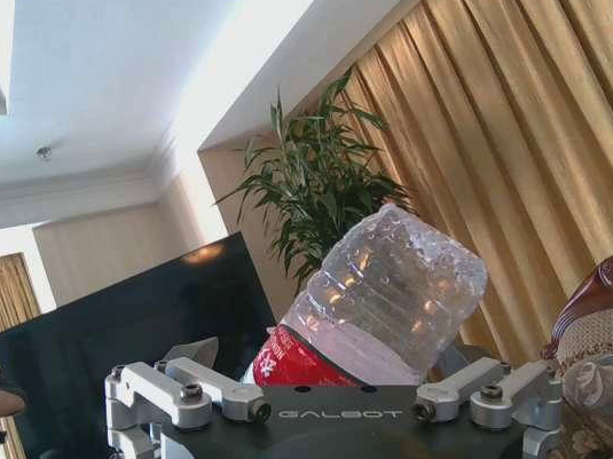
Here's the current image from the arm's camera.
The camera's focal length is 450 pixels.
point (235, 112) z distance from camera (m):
2.56
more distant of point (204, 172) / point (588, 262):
point (204, 172)
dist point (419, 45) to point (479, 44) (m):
0.34
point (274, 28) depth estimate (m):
2.04
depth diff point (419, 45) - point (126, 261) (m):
-0.87
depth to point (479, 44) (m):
2.18
